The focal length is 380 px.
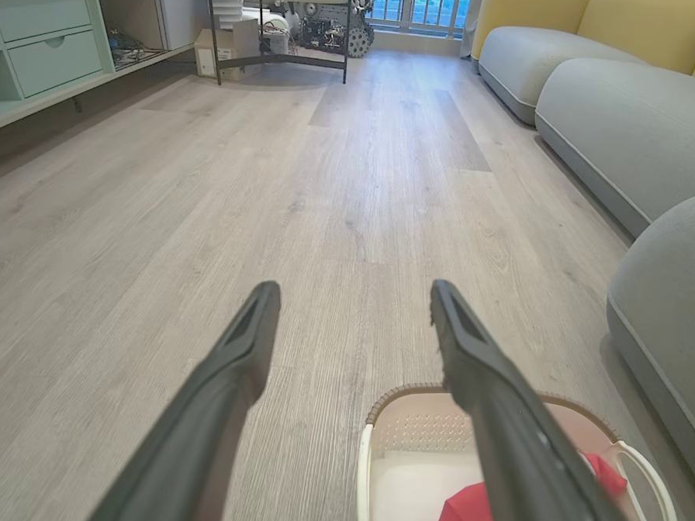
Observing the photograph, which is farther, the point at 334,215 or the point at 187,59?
the point at 187,59

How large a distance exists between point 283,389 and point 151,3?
6.269 feet

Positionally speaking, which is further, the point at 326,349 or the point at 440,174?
the point at 440,174

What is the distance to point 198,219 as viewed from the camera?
100.3 cm

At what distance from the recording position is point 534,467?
2.44 inches

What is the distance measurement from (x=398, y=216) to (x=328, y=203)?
0.207 m

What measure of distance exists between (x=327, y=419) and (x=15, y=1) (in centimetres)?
137.9

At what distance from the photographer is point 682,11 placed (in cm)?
147.2

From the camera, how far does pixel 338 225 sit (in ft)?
3.326

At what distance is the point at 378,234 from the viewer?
39.15 inches

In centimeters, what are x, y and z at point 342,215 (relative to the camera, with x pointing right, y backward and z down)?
(-1.6, -106.0, -12.8)

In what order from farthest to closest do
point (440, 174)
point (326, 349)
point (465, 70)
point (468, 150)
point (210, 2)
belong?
1. point (465, 70)
2. point (210, 2)
3. point (468, 150)
4. point (440, 174)
5. point (326, 349)

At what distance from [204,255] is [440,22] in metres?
3.544

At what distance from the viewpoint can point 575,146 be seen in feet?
4.191

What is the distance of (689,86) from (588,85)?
30.1 cm

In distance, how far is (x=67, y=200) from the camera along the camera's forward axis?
1048mm

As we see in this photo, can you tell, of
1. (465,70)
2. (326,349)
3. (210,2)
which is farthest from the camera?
(465,70)

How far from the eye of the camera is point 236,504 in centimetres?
49.5

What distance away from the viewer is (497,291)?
0.841 meters

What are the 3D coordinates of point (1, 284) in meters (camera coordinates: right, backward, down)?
(-0.713, -0.787, 0.051)

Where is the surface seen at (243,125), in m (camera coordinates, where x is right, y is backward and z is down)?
(-0.428, -1.555, -0.556)

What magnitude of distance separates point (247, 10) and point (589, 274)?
228.8cm

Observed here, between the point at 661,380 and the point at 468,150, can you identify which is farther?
the point at 468,150
